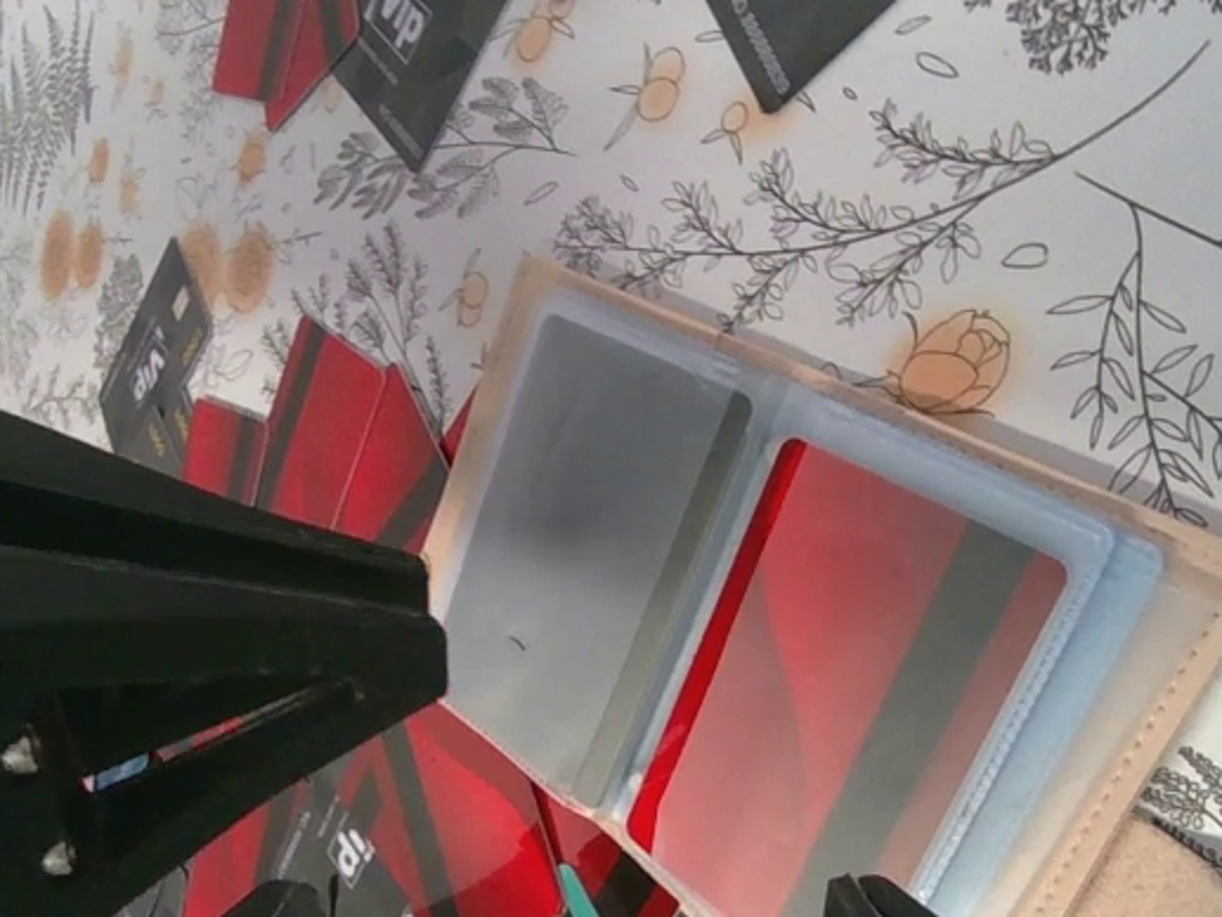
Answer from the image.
Prompt: Answer with the object that is smaller in real life, the card holder at pixel <615, 603> or the red credit card at pixel <885, 603>.
Response: red credit card

Prompt: In the photo, is the black VIP card at pixel <405, 67> right or left of the red credit card at pixel <885, 603>?
Response: left

Prompt: Which way in the image, up or down, should the robot move the black VIP card at pixel <405, 67> to put it at the red credit card at pixel <885, 603>?
Response: down

Prompt: Judging by the photo, is the black VIP card at pixel <405, 67> more to the left or more to the right than the card holder at pixel <615, 603>?
Response: left

Prompt: Compared to the black VIP card at pixel <405, 67>, is the card holder at pixel <615, 603> down or up on screen?
Response: down

Prompt: Measured from the camera, is the black VIP card at pixel <405, 67> farther or closer than the red credit card at pixel <885, 603>?
Response: farther

